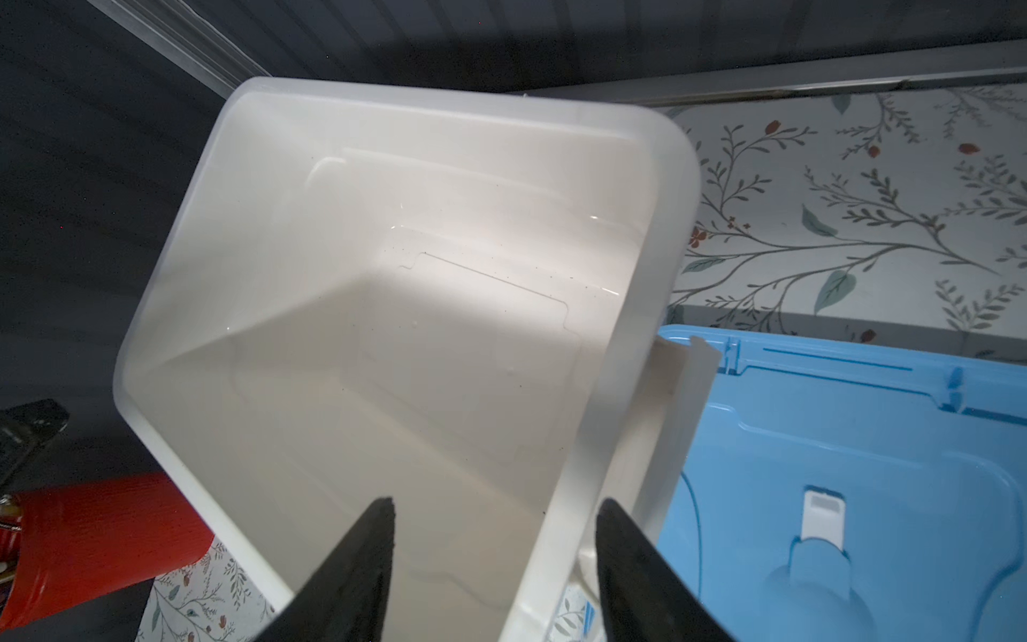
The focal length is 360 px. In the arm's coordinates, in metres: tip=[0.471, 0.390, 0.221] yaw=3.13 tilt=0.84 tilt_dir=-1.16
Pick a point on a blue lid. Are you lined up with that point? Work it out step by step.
Blue lid: pixel (889, 433)
Spot straight below the gripper: (602, 456)
Offset right in the image ~ 0.164 m
Offset up in the image ~ 0.016 m
Image right, in the arm's axes = (cos(yaw), sin(yaw)) = (cos(3.13), sin(3.13)) = (-1.000, 0.012)
Image up, in the arm's axes = (-sin(yaw), cos(yaw)) = (-0.012, -1.000)
Move = offset right * image right + offset up * image up = 0.164 * (-1.000, 0.012) + 0.016 * (-0.012, -1.000) = (-0.164, -0.014) m
Target = tip + move = (0.471, 0.390) + (-0.164, -0.014) = (0.307, 0.376) m
Distance to move = sqrt((-0.164)**2 + (-0.014)**2) = 0.165 m
Lined up (within 0.02 m)? 0.165 >= 0.02, so no
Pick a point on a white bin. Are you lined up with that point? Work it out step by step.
White bin: pixel (401, 308)
Spot straight below the gripper: (602, 456)
Offset right in the image ~ -0.194 m
Offset up in the image ~ 0.132 m
Image right, in the arm's axes = (cos(yaw), sin(yaw)) = (cos(3.13), sin(3.13)) = (-1.000, 0.012)
Image up, in the arm's axes = (-sin(yaw), cos(yaw)) = (-0.012, -1.000)
Move = offset right * image right + offset up * image up = -0.194 * (-1.000, 0.012) + 0.132 * (-0.012, -1.000) = (0.192, -0.134) m
Target = tip + move = (0.471, 0.390) + (0.192, -0.134) = (0.663, 0.256) m
Distance to move = sqrt(0.192**2 + (-0.134)**2) = 0.234 m
Lined up (within 0.02 m)? 0.234 >= 0.02, so no
